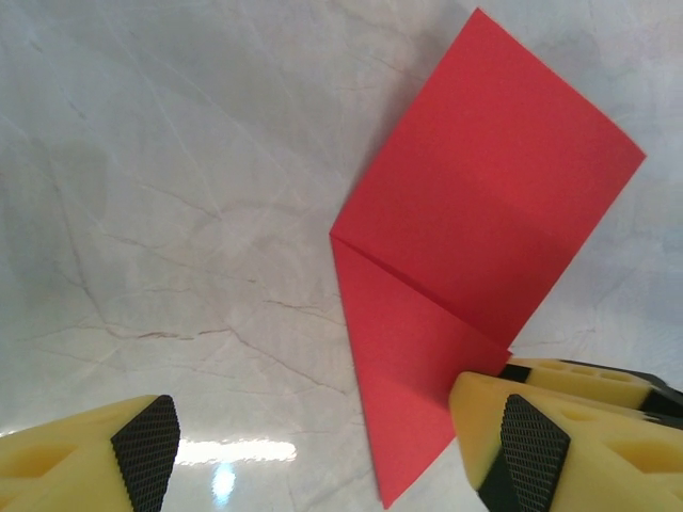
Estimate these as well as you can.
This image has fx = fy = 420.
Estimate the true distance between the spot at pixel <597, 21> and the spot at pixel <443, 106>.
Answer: around 15.5 centimetres
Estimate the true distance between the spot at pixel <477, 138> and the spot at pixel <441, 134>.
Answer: around 1.5 centimetres
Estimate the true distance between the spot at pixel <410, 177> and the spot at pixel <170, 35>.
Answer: around 9.3 centimetres
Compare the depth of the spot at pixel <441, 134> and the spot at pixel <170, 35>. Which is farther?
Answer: the spot at pixel <441, 134>
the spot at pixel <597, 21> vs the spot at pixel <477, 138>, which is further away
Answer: the spot at pixel <597, 21>
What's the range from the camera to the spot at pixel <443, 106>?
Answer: around 15.9 centimetres
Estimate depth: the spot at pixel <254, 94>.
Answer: around 13.3 centimetres
